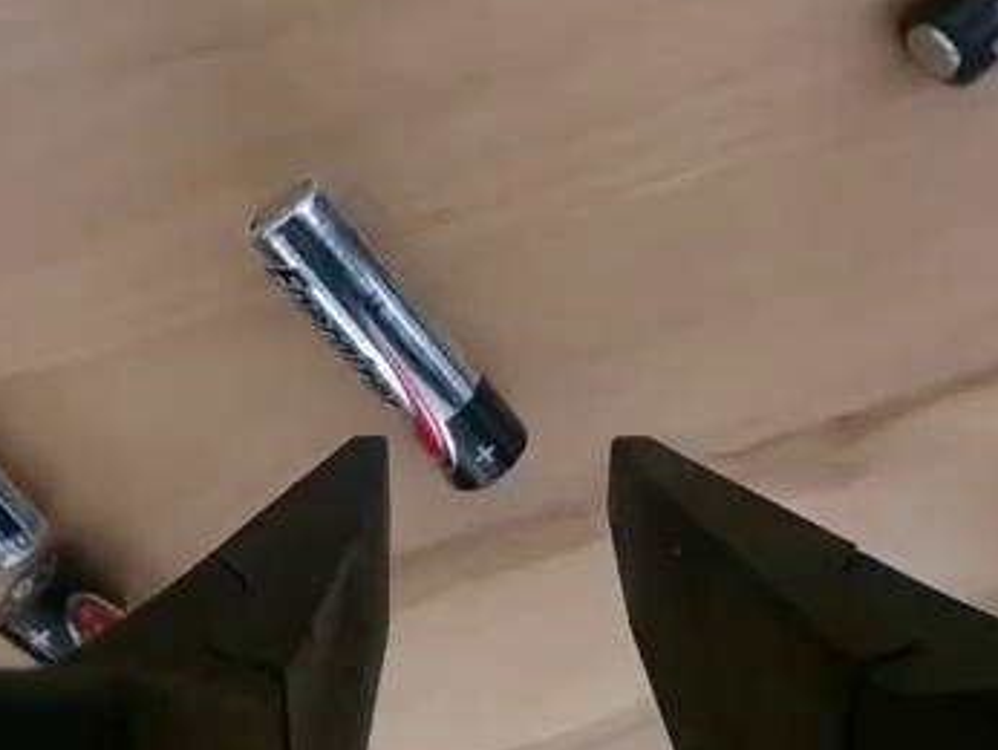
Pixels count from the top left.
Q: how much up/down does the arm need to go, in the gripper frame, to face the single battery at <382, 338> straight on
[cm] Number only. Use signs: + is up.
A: 1
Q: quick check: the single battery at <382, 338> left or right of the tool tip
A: left
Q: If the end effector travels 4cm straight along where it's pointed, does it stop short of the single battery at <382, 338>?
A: nope
